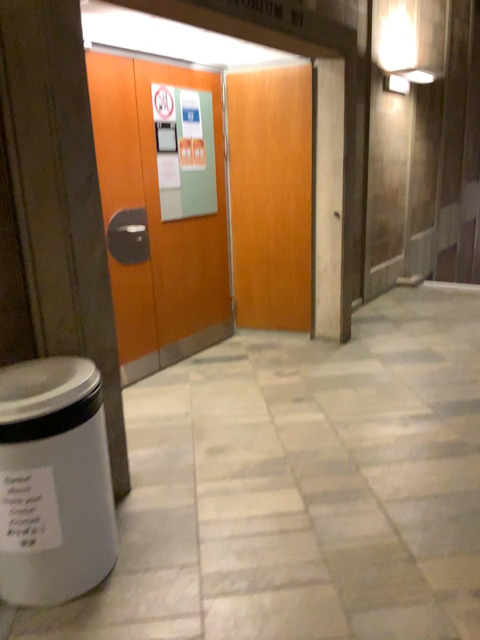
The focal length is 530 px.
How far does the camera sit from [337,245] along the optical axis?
4.11 meters

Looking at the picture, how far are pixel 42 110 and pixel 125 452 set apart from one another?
144cm

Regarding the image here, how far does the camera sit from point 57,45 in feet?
6.13

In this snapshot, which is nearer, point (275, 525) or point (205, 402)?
point (275, 525)

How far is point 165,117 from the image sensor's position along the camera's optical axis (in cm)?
360

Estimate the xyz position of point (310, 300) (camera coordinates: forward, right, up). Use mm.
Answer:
(4227, 564, 103)

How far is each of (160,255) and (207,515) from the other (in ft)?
6.47

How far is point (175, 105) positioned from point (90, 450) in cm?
269

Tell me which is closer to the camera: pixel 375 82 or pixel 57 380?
pixel 57 380

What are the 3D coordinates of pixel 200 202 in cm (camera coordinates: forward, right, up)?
(401, -29, 83)

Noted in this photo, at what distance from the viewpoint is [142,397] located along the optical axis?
3.48 m

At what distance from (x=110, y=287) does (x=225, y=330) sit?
1.34 metres

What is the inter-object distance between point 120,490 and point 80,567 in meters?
0.56

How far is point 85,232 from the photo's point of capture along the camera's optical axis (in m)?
2.05

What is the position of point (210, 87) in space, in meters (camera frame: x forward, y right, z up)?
(3.94, -0.21, 1.67)

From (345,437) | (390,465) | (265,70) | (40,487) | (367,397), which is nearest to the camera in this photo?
(40,487)

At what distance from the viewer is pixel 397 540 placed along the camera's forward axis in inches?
80.4

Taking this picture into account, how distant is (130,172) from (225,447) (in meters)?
1.81

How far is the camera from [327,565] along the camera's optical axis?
6.33 ft

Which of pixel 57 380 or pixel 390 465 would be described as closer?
pixel 57 380

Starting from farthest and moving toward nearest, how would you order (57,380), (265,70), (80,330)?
(265,70) > (80,330) > (57,380)

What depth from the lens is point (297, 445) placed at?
2.80 metres

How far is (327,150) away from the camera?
388cm
